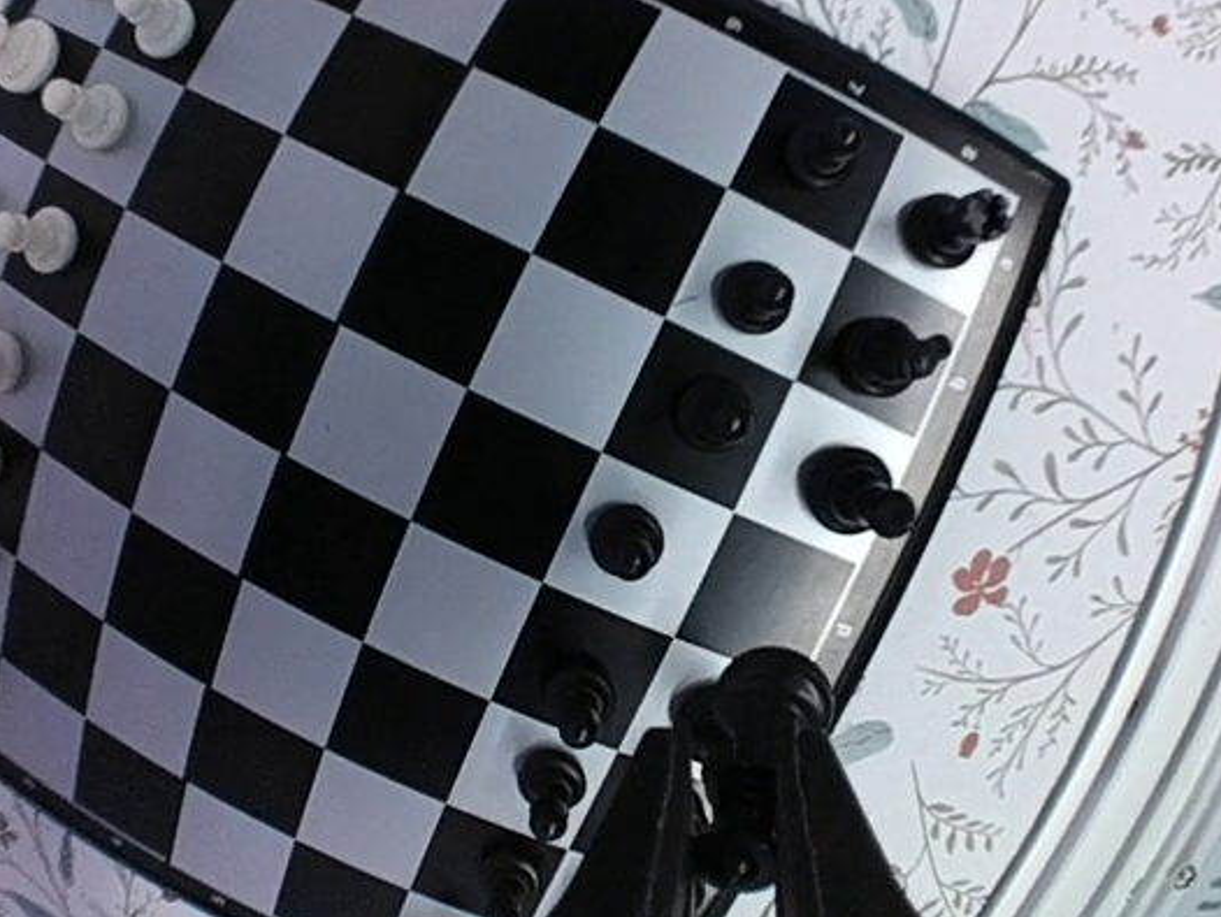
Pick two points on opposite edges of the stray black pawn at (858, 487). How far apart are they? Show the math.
Physical size ≈ 1.8 cm
Opposite edges: (854, 532), (863, 451)
Size in pixels = √((863 − 854)² + (532 − 451)²) = 81 px
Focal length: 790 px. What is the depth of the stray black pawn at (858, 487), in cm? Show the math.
Distance = focal length × physical size / size in pixels = 790 × 1.8 / 81 = 17.6 cm
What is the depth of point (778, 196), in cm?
17.2
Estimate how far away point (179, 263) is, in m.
0.148
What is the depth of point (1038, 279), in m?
0.184
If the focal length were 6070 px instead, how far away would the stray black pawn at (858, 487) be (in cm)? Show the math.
Distance = focal length × physical size / size in pixels = 6070 × 1.8 / 81 = 134.9 cm
